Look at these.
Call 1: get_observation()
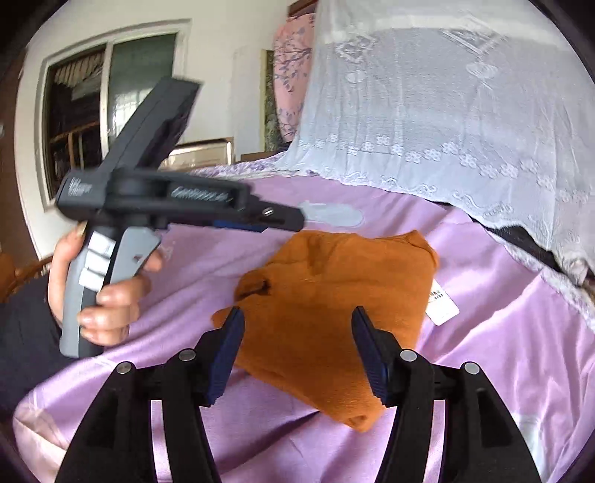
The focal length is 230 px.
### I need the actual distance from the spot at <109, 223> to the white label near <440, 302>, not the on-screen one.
That's roughly 0.320m.

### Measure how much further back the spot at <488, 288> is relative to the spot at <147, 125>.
Something like 0.171m.

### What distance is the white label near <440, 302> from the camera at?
It's about 0.236m away.

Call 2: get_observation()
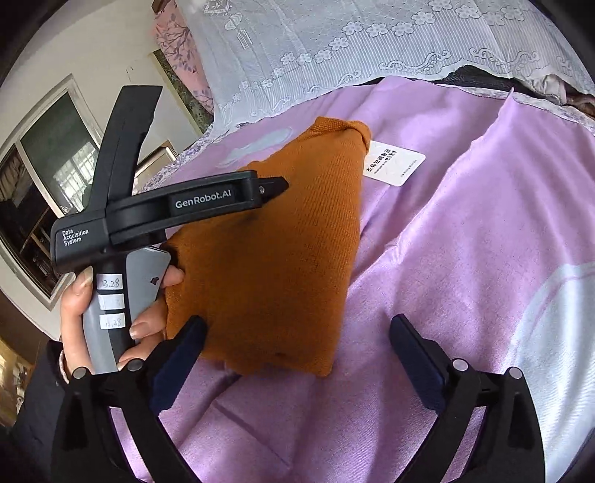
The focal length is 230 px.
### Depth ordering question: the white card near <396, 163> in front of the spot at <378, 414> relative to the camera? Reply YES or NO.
NO

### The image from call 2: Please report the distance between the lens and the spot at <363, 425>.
Looks like 0.079m.

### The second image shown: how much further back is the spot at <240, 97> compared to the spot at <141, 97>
It's 0.567m deeper.

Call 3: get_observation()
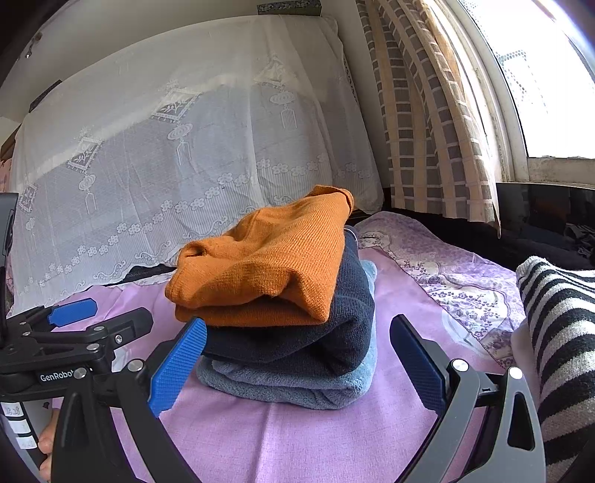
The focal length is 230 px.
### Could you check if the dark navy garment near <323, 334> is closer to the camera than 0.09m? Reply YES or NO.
NO

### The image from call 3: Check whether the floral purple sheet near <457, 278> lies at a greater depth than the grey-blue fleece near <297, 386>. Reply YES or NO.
YES

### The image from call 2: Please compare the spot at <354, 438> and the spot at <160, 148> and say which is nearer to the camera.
Going with the spot at <354, 438>.

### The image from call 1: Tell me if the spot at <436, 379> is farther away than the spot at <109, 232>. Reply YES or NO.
NO

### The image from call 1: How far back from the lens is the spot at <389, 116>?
0.573m, roughly.

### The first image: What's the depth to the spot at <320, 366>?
Its depth is about 0.144m.

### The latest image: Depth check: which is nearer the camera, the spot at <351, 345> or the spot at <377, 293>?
Closer: the spot at <351, 345>

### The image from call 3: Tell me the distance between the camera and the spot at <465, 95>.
I'd estimate 0.301m.

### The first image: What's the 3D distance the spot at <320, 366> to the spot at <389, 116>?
Estimated: 0.708m.

